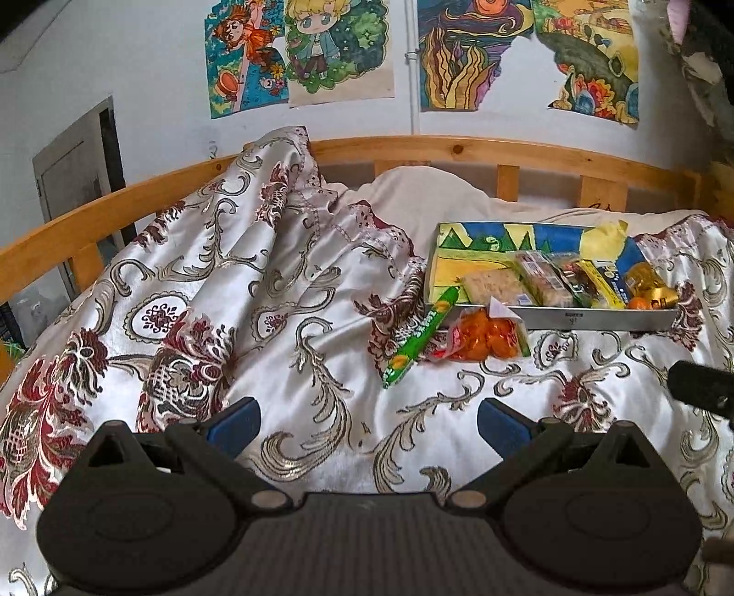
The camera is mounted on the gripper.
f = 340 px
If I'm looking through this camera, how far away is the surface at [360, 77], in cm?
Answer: around 62.8 centimeters
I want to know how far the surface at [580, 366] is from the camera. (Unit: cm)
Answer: around 31.1 centimeters
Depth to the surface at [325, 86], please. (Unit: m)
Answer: around 0.654 meters
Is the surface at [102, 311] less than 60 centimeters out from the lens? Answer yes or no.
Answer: yes
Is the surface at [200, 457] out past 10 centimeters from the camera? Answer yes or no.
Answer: no
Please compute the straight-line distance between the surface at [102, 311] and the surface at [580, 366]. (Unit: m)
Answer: around 0.481 meters
